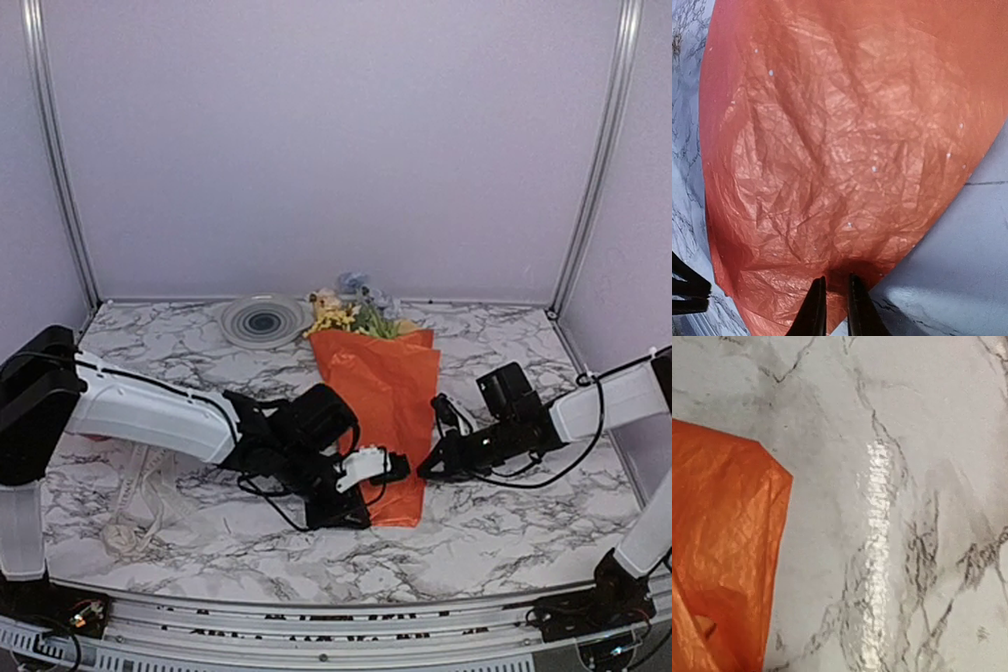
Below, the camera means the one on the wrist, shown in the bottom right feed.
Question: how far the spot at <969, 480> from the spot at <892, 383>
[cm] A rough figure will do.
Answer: I get 5 centimeters.

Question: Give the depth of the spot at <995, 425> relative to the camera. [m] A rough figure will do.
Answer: Roughly 0.16 meters from the viewpoint.

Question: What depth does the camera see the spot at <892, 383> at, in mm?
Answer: Roughly 145 millimeters.

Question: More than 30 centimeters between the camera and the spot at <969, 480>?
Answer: nope

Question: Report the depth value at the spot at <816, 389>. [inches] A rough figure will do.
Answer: Roughly 5 inches from the viewpoint.

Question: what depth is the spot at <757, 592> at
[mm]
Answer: Estimated at 99 millimeters.

